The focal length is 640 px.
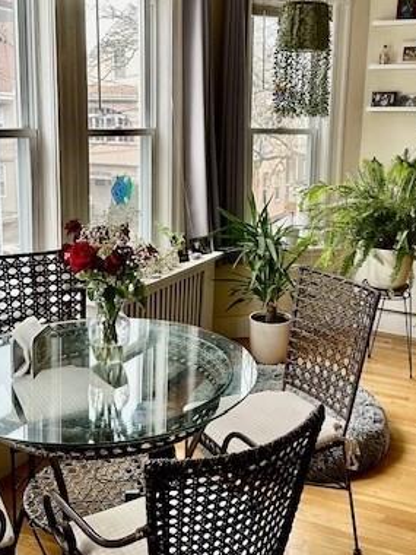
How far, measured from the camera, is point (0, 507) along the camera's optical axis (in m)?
1.77

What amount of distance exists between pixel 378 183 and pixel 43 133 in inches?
76.4

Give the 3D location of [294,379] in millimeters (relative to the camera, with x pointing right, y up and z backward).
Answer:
(355, -415, -2667)

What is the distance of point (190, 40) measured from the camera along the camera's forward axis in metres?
3.69

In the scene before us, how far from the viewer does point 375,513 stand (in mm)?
2608

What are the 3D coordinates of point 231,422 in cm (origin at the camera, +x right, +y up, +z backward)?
(8, -51, -231)

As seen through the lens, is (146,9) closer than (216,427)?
No

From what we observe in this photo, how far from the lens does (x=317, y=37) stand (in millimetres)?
2746

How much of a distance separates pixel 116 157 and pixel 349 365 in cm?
180

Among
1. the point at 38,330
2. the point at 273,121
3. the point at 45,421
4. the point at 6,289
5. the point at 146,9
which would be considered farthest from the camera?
the point at 273,121

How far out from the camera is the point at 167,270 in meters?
3.61

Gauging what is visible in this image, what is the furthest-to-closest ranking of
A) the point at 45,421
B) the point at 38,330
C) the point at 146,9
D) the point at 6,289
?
the point at 146,9
the point at 6,289
the point at 38,330
the point at 45,421

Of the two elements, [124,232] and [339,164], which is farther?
[339,164]

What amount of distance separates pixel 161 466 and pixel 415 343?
3.68m

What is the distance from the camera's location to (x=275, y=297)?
395 centimetres

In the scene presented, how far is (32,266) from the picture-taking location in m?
2.66

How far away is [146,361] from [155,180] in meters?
1.80

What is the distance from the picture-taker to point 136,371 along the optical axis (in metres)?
2.15

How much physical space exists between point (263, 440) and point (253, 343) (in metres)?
1.85

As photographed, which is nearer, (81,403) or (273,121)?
(81,403)

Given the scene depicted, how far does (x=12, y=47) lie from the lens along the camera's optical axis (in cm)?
274

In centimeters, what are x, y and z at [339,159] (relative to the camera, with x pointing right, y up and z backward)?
(94, 84, -452)

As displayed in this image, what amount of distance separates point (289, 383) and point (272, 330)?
1.26 meters
